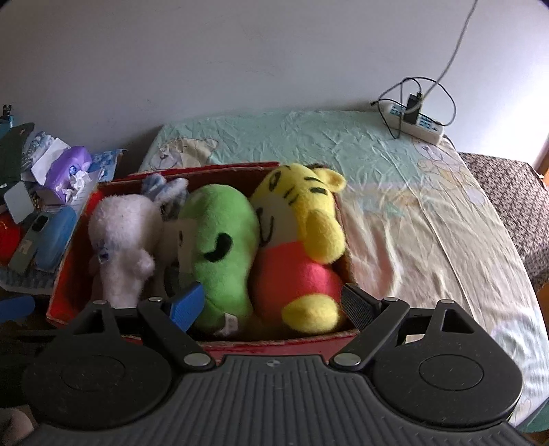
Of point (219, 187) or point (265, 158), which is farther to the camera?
point (265, 158)

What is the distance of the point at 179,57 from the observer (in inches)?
18.90

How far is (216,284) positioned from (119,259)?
9.4 centimetres

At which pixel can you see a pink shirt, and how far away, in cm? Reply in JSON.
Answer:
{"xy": [291, 274], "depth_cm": 20.6}

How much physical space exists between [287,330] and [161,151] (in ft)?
1.637

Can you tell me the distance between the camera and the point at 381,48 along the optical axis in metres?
0.484

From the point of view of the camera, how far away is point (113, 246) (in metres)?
0.196

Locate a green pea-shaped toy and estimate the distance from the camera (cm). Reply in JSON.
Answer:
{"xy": [223, 247], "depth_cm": 16.4}

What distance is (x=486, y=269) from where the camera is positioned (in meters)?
0.322

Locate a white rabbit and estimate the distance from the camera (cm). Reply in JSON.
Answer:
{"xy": [120, 233], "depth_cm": 19.6}

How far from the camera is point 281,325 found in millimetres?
193

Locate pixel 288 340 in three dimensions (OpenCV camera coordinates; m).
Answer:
(0.010, 0.082, 0.167)

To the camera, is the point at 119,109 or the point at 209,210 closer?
the point at 209,210

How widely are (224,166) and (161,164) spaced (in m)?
0.289

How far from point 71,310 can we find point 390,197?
0.500m

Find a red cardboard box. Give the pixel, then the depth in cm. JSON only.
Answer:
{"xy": [275, 347], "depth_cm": 16.7}

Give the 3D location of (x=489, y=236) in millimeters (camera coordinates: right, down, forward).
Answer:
(411, 22, 363)

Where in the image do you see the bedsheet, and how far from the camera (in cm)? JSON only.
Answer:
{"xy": [429, 223], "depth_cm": 38.7}

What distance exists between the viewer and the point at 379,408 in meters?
0.039

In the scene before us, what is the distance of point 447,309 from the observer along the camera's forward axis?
7.6 centimetres

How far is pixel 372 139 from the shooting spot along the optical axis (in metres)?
0.538
